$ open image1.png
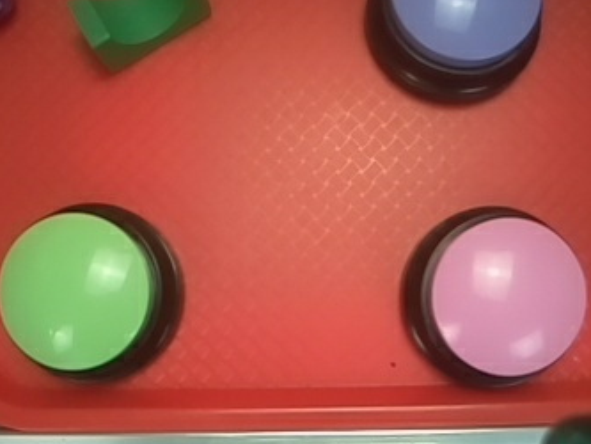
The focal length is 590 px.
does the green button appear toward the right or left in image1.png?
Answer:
Left.
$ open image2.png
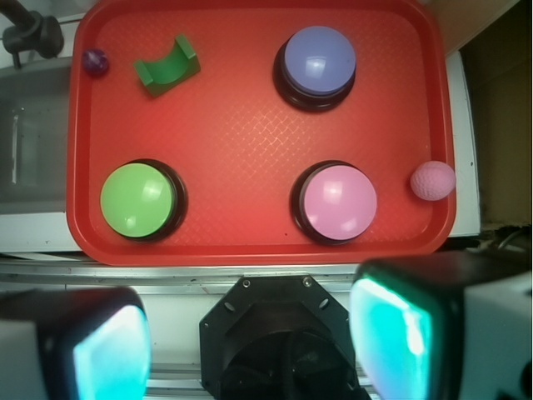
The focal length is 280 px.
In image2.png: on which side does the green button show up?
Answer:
Left.
